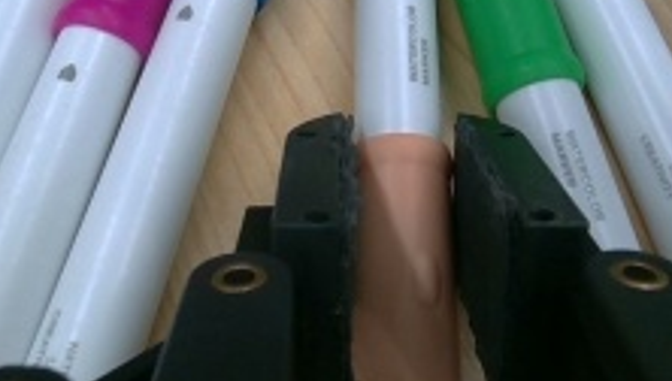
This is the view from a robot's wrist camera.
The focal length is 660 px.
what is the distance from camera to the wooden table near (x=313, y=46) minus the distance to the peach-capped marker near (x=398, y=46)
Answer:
roughly 1.2 inches
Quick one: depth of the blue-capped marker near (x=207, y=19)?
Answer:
roughly 4.3 inches
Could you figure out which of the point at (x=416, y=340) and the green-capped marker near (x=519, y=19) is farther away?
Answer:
the green-capped marker near (x=519, y=19)
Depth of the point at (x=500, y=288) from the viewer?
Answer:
roughly 2.8 inches
